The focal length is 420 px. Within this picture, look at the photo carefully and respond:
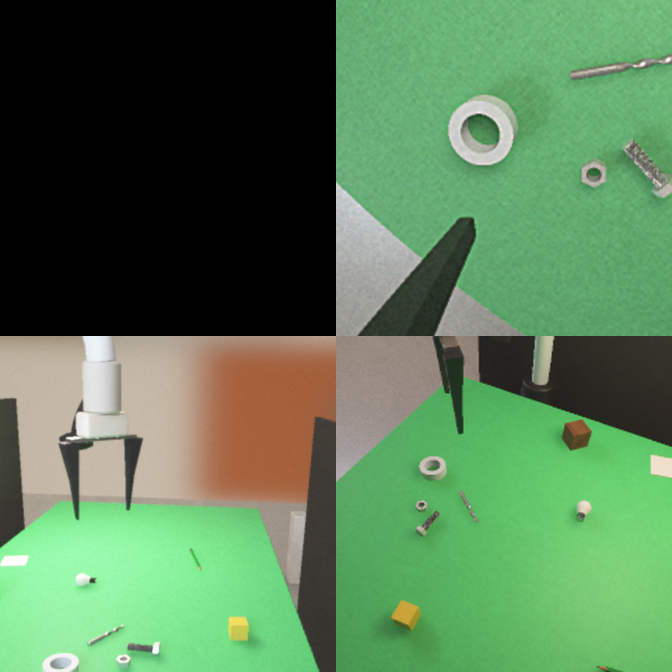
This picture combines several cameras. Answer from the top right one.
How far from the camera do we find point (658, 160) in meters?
0.320

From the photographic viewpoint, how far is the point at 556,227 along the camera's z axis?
36.3 centimetres

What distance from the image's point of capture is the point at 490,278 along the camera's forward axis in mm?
402

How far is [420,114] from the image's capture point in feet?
1.148

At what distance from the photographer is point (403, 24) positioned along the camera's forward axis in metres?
0.323

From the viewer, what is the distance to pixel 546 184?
1.145 ft

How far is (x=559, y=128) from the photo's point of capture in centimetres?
32.8
